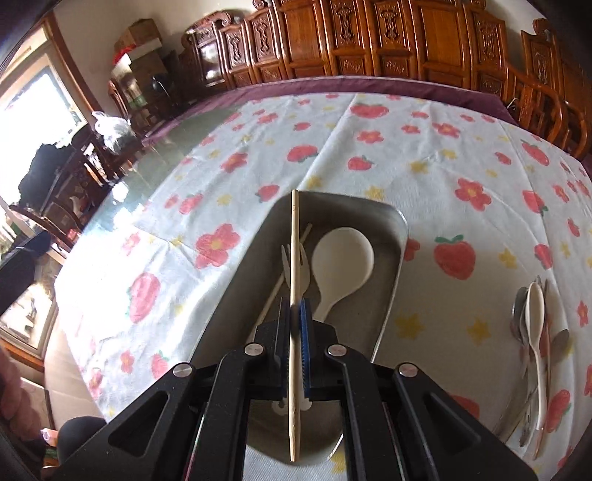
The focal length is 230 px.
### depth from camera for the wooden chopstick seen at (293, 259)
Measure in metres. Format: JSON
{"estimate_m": 0.144}

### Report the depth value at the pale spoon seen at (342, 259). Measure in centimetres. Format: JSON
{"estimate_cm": 19.8}

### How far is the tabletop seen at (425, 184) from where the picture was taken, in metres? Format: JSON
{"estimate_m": 0.246}

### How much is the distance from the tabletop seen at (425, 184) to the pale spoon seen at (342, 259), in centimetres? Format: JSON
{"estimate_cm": 16.1}

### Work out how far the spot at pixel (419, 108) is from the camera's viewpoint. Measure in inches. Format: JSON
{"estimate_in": 14.0}

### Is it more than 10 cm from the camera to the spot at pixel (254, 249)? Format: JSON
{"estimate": true}

